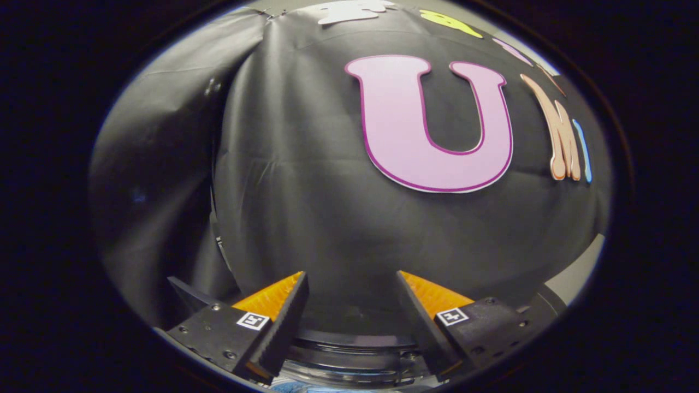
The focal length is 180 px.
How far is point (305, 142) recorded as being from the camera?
0.910ft

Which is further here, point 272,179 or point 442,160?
point 272,179

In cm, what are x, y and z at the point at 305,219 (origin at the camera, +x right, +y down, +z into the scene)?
(-8.2, 3.0, 29.2)

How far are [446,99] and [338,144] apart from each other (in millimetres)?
206

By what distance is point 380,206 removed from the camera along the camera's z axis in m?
0.271

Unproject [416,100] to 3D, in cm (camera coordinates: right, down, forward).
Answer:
(9.9, -18.8, 22.8)

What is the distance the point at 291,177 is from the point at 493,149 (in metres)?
0.344

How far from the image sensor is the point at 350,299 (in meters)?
0.293

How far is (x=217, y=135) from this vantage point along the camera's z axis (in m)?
0.245

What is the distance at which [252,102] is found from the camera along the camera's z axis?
0.248 m

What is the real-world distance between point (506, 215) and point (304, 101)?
427 millimetres

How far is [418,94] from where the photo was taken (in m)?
0.224

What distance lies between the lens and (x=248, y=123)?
25.2cm

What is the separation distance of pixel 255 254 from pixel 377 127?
0.326 meters

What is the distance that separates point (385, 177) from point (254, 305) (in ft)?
0.801

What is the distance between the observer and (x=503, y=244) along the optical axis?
23.5 cm

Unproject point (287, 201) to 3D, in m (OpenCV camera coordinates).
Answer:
(-0.114, -0.005, 0.291)

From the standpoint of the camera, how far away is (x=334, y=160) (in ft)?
0.901

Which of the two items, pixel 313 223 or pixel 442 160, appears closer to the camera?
pixel 442 160

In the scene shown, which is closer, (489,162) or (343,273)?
(489,162)

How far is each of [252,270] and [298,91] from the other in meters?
0.400
